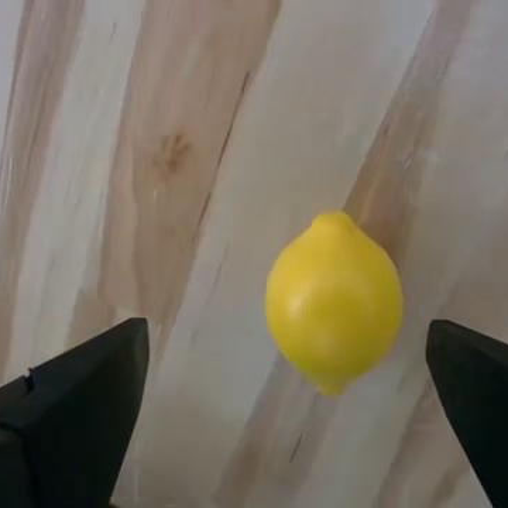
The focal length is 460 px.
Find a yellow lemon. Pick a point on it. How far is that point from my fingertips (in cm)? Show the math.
Where the fingertips would meet: pixel (290, 338), depth ≈ 11.0 cm
Yellow lemon: pixel (333, 284), depth ≈ 13.6 cm
Forward = object depth - fingertip depth = 13.6 - 11.0 = 2.6 cm
Right of the fingertips ≈ 1.5 cm
Down from the fingertips ≈ -1.1 cm
Straight-line distance = sqrt(forward^2 + right^2 + down^2) = sqrt(2.6^2 + 1.5^2 + (-1.1)^2) = 3.2 cm
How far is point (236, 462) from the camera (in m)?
0.208
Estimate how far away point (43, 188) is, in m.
0.184
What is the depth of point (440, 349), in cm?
10.0
